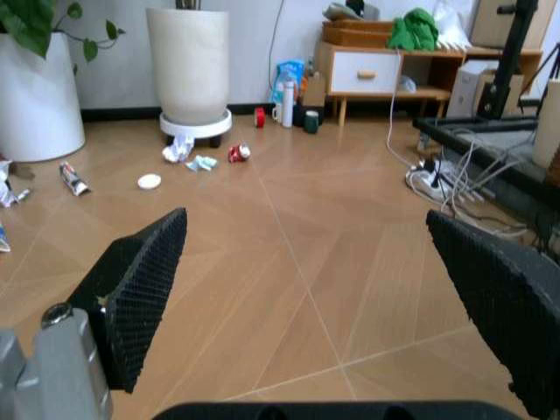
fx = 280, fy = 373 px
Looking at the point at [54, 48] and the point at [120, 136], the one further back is the point at [120, 136].
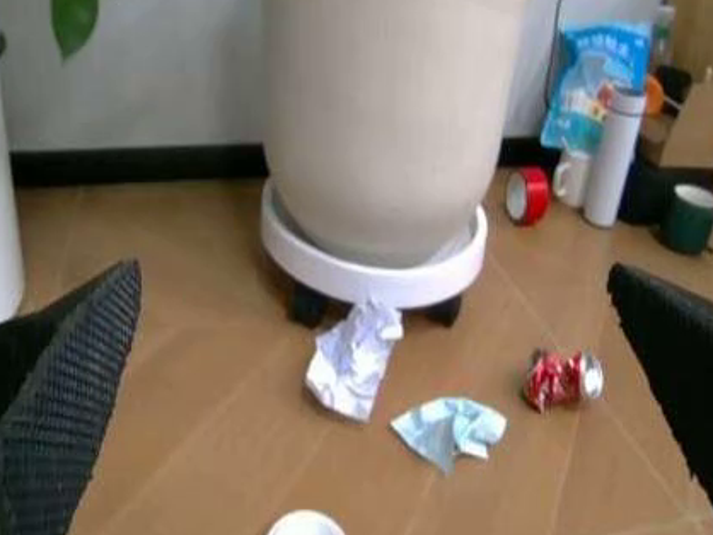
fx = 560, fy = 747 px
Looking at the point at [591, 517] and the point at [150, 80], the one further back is the point at [150, 80].
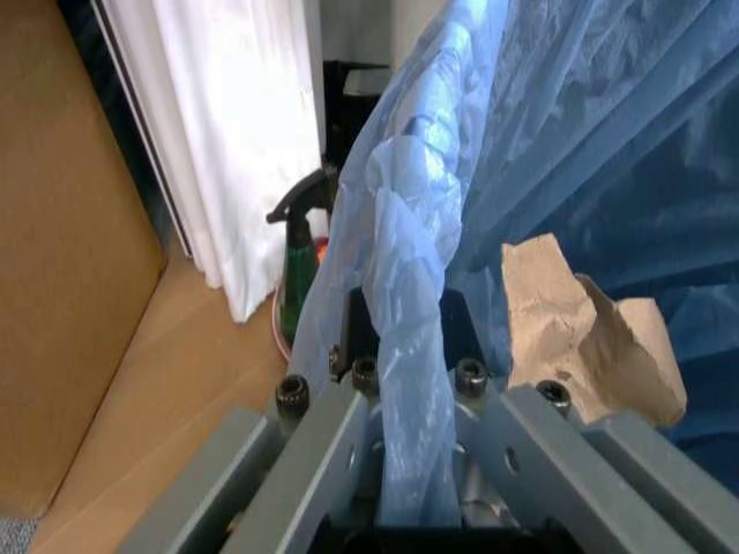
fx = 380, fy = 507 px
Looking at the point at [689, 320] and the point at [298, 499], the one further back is the point at [689, 320].
